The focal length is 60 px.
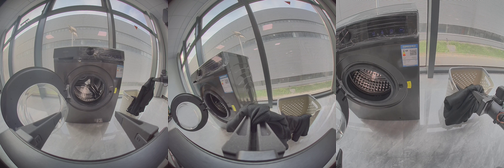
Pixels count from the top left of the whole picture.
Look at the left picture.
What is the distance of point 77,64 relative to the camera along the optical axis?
1.386ft

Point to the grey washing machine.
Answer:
(89,85)

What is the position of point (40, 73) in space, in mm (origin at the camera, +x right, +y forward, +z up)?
(-226, 251, 55)

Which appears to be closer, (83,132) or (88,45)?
(83,132)

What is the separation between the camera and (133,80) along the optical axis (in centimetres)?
113.0

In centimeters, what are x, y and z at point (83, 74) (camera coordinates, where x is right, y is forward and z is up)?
(-0.6, 45.1, 7.5)

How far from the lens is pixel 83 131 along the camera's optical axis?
1.785 ft

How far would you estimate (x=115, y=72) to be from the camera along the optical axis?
434 millimetres

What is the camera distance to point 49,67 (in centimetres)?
109.5

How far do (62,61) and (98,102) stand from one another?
0.483m

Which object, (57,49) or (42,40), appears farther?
(42,40)

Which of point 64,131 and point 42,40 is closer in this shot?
point 64,131

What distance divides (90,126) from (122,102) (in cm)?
60.3

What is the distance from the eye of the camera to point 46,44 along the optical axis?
939 mm

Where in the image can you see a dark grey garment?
[142, 98]

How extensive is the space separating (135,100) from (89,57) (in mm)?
735

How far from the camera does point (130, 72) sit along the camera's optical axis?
1.071 metres

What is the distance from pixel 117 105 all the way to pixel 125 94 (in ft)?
1.259

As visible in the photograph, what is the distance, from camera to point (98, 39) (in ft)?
2.899
